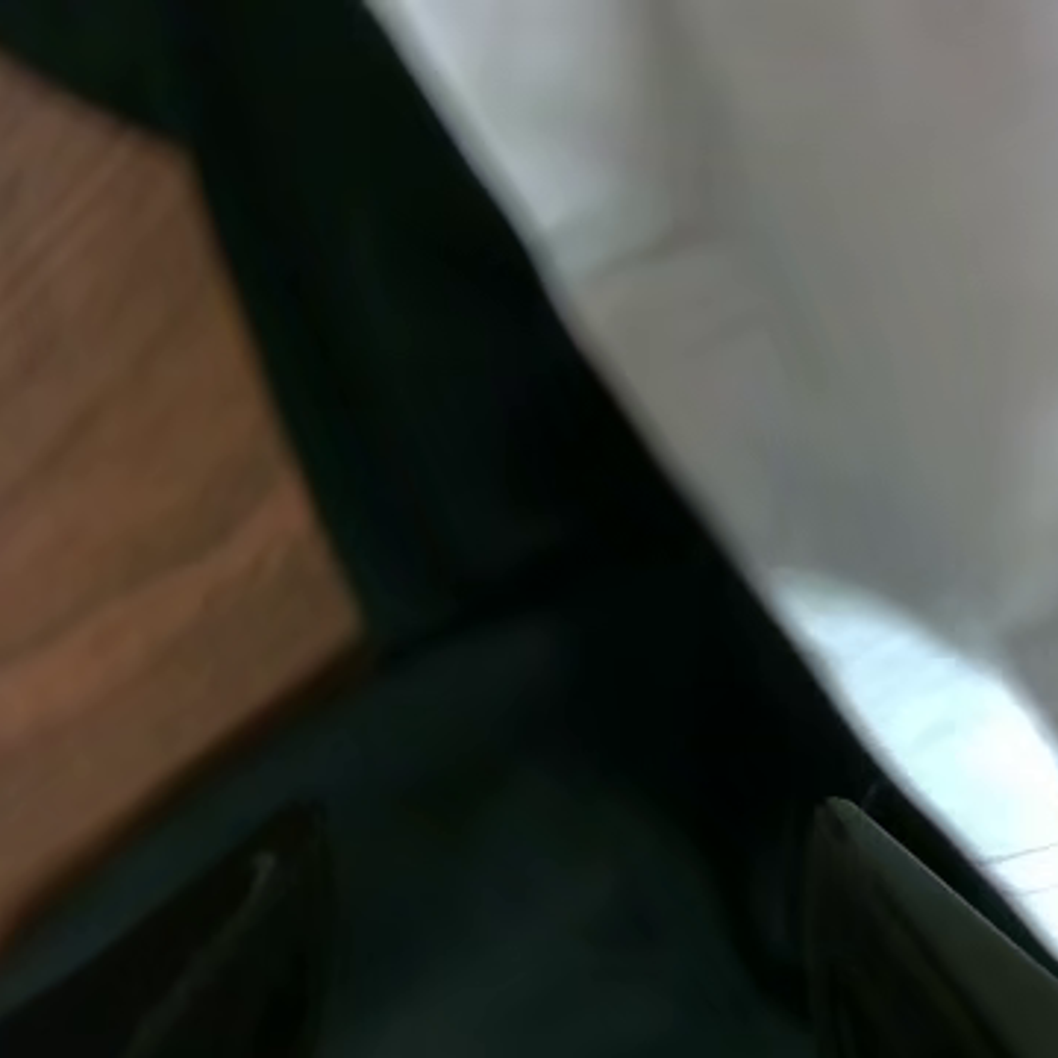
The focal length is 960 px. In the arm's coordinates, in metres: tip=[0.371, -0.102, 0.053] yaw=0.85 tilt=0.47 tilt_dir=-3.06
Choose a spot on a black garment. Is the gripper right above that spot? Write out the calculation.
Black garment: pixel (583, 759)
Going straight down, the gripper lands at: (702, 705)
Offset right in the image ≈ -0.020 m
Offset up in the image ≈ -0.012 m
Image right, in the arm's axes = (cos(yaw), sin(yaw)) = (cos(0.85), sin(0.85)) = (0.660, 0.751)
Image up, in the arm's axes = (-sin(yaw), cos(yaw)) = (-0.751, 0.660)
Move = offset right × image right + offset up × image up = -0.020 × (0.660, 0.751) + (-0.012) × (-0.751, 0.660) = (-0.004, -0.023) m
New position = tip + move = (0.371, -0.102) + (-0.004, -0.023) = (0.367, -0.125) m
Distance to move = √((-0.004)² + (-0.023)²) = 0.023 m
Lined up (within 0.02 m)? 0.023 ≥ 0.02, so no
